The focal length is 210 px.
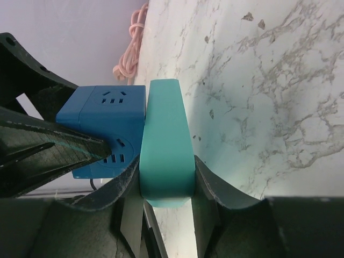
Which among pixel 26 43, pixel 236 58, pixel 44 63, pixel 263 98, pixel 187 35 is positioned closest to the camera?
pixel 263 98

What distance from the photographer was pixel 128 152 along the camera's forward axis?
15.5 cm

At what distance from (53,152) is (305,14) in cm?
18.3

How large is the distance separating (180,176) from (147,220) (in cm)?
30.7

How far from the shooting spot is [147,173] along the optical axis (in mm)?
112

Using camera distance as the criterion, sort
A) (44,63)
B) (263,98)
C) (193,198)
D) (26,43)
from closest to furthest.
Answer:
(193,198) < (263,98) < (26,43) < (44,63)

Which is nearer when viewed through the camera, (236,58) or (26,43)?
(236,58)

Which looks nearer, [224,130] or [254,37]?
[254,37]

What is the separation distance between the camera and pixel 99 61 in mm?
535

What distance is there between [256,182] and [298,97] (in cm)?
6.8

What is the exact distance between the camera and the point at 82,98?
157 mm

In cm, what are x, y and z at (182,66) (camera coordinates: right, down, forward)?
(1.5, -8.7, 28.6)

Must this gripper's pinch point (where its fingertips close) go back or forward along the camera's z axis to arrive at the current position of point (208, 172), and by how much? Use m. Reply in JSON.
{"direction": "back", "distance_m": 0.042}

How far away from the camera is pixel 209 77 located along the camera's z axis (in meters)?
0.223

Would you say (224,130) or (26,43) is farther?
(26,43)

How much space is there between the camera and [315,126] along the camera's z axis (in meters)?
0.121

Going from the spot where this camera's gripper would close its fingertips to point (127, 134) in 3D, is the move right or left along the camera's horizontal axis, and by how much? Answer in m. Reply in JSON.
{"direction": "left", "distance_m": 0.029}

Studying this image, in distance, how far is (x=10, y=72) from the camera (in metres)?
0.182

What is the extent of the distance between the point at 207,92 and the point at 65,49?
423mm

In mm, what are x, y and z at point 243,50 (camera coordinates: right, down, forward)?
(62, -67, 178)

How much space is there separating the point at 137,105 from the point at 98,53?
439 mm

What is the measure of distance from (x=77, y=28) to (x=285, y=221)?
0.561 m

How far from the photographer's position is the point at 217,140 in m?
0.205

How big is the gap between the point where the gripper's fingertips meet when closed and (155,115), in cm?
3.3

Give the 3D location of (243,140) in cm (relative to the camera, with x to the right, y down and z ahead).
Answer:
(6.0, 0.9, 17.3)

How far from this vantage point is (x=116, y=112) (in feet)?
0.466

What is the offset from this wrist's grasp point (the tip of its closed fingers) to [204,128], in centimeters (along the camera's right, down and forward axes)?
(3.8, -2.2, 7.9)
